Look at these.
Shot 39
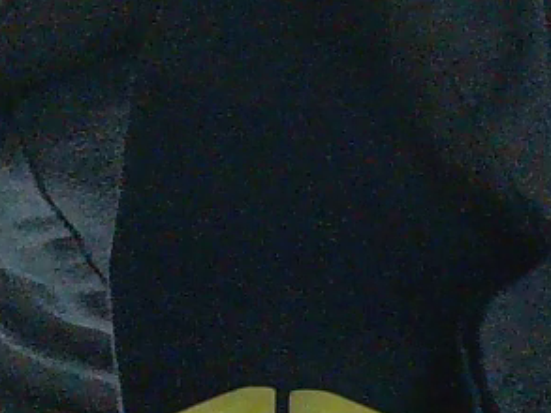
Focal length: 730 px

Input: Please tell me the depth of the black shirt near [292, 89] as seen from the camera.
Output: 19.9 cm
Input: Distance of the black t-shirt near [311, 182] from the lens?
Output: 20.2 cm
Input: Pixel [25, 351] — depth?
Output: 19.5 cm
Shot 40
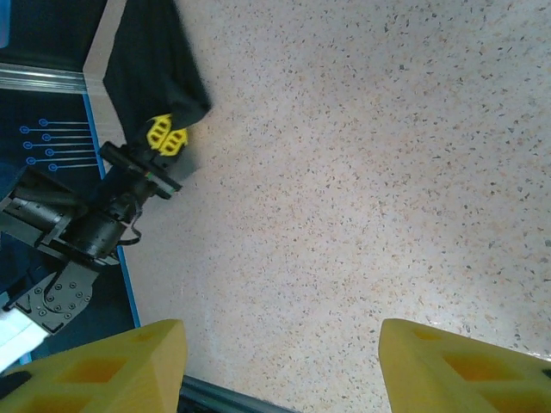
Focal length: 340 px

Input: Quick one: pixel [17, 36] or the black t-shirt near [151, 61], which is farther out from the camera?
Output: Pixel [17, 36]
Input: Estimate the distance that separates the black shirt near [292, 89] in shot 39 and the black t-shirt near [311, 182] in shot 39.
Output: 2.6 cm
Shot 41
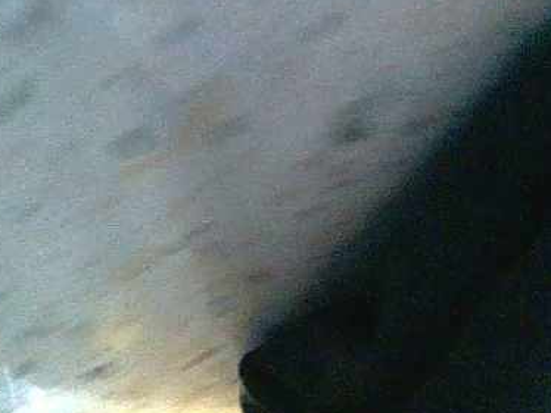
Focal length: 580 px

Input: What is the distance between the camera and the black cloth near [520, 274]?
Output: 7.5 cm
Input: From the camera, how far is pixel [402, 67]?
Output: 5.6 cm
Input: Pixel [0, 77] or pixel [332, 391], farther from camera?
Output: Pixel [332, 391]
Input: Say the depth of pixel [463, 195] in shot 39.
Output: 21.4 cm
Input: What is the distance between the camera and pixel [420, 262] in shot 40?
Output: 24.5 cm
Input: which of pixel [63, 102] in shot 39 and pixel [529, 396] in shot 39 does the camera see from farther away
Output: Pixel [529, 396] in shot 39
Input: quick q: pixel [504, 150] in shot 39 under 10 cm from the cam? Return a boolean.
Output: False
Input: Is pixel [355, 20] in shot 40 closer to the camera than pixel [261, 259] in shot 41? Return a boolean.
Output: False
